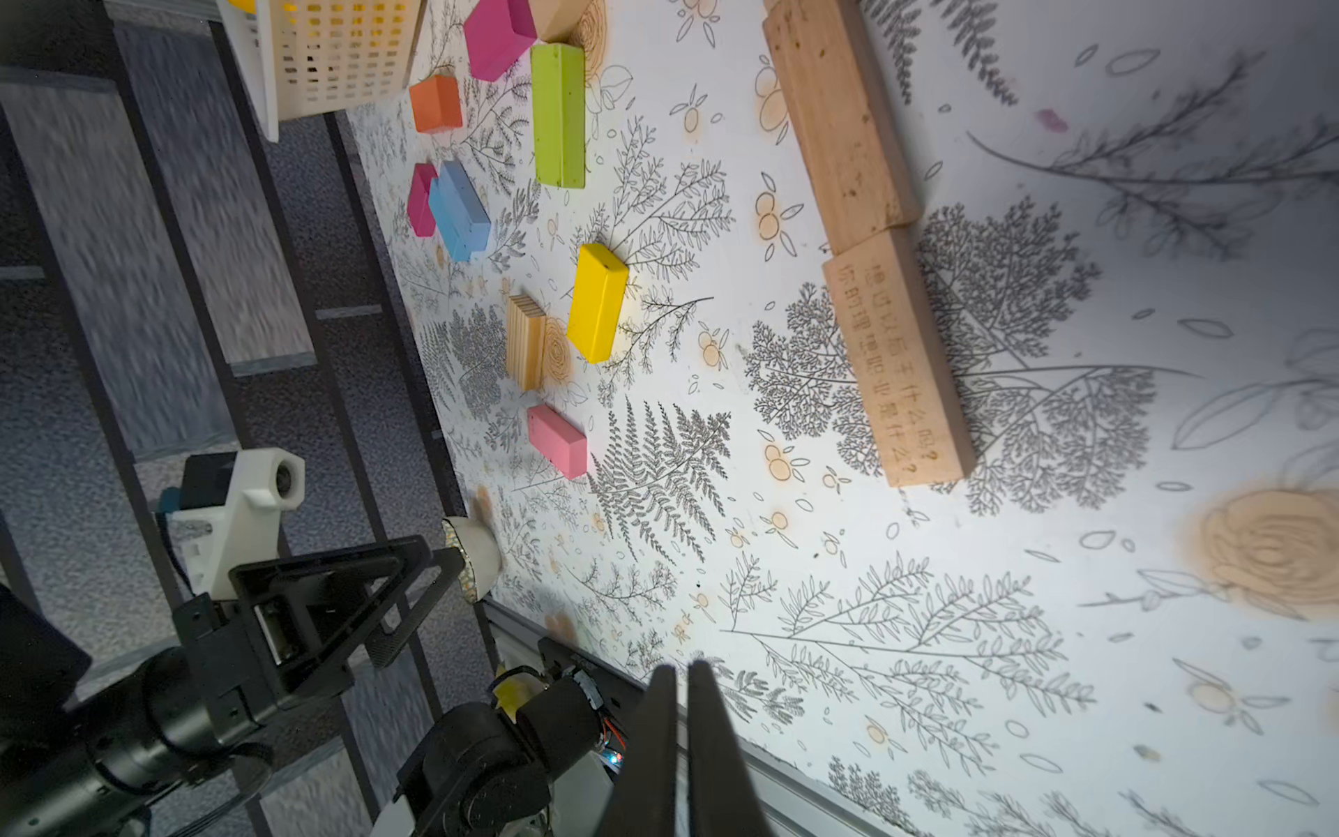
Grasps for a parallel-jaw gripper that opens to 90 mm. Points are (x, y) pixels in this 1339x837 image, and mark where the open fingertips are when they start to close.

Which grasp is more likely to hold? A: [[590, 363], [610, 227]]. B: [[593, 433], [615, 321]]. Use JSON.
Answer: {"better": "A", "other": "finger_hits_object"}

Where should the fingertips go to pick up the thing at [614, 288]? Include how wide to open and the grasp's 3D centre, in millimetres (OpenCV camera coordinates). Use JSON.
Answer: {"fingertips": [[573, 271], [635, 331]], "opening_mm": 64, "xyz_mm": [-43, -66, 273]}

